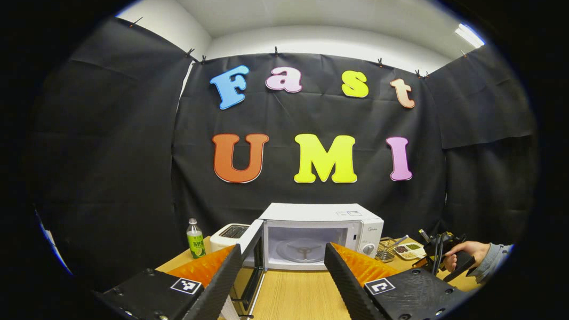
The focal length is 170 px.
Q1. How much distance separates the camera from the surface at (x=264, y=95)?
(A) 483 mm (B) 244 mm (C) 124 mm (D) 956 mm
A1. D

Q2. how far away is the surface at (x=179, y=116) from the surface at (x=264, y=95)
(A) 267 mm (B) 128 mm (C) 558 mm
A2. C

Q3. Need depth of the surface at (x=346, y=122) from the camera.
(A) 335 mm (B) 918 mm (C) 1520 mm (D) 555 mm
A3. B

Q4. How far is the surface at (x=281, y=80) from where the picture was taken?
(A) 389 mm (B) 968 mm (C) 247 mm (D) 614 mm
A4. B

